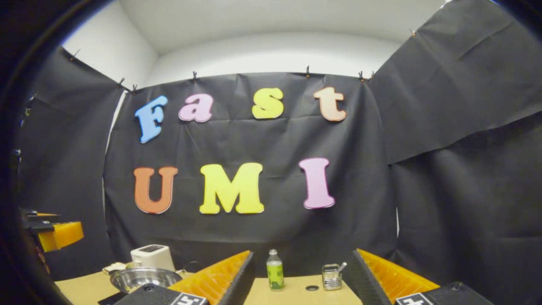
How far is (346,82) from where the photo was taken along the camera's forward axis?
1.285m

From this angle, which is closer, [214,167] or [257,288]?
[257,288]

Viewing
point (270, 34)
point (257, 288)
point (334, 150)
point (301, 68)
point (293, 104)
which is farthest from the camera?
point (270, 34)

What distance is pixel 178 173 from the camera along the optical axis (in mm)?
1014

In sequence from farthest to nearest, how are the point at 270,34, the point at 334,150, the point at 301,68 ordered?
the point at 270,34 > the point at 301,68 > the point at 334,150

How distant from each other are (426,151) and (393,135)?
30.3 centimetres

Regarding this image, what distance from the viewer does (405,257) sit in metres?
0.692

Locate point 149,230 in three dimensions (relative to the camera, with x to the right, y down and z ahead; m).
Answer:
(-0.703, 0.450, 0.856)

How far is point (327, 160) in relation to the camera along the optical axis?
1039mm

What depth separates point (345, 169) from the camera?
1025 mm

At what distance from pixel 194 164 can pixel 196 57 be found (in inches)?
53.00

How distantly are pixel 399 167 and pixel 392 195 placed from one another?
19.0 cm

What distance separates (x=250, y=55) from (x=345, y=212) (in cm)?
174.1

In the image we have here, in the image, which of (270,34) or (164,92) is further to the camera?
(270,34)

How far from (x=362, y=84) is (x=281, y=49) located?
3.158ft

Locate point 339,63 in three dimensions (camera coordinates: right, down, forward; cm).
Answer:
(63.0, -103.9, 168.6)

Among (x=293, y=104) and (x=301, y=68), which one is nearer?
(x=293, y=104)

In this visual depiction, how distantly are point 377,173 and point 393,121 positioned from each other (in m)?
0.365

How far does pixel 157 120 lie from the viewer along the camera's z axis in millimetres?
1123

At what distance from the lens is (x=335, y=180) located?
0.990 m

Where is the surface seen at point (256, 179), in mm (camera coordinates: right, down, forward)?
(-78, 162, 1034)

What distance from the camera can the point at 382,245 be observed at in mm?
819

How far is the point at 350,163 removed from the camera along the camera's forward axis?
1041mm
